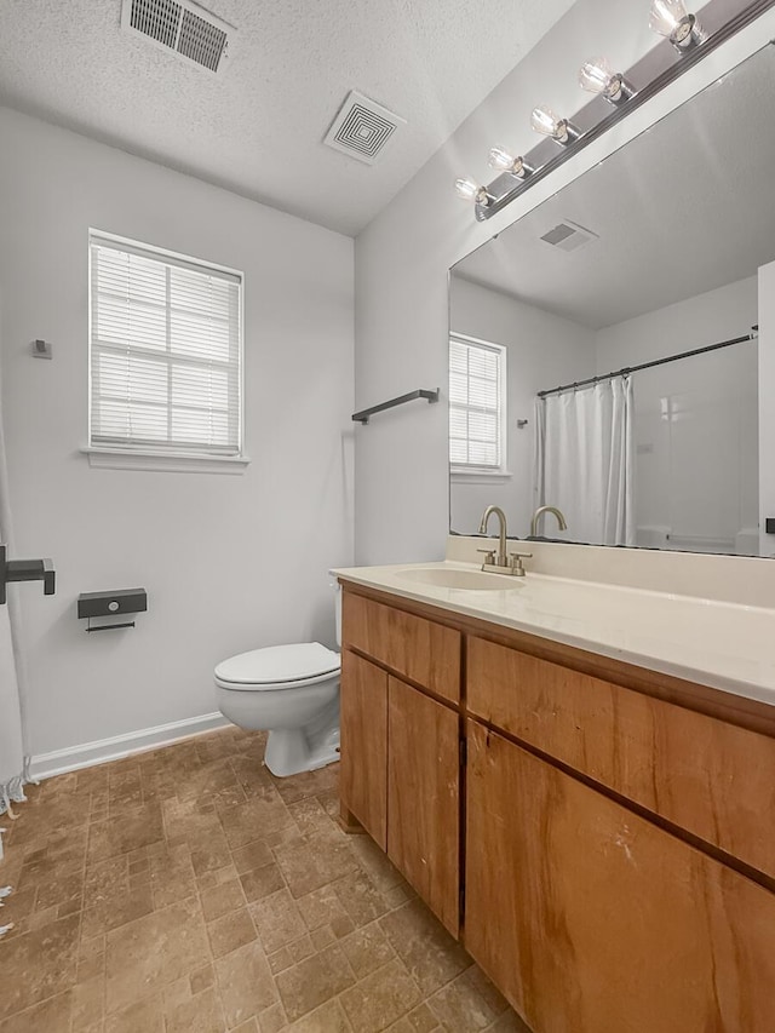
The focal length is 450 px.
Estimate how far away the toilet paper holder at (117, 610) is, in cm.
186.9
